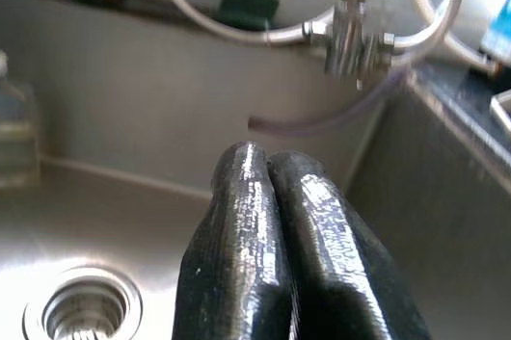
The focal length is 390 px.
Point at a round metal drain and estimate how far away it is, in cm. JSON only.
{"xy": [88, 298], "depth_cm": 40.5}
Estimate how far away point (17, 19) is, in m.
0.47
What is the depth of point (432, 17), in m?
0.36
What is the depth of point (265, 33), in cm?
42.7
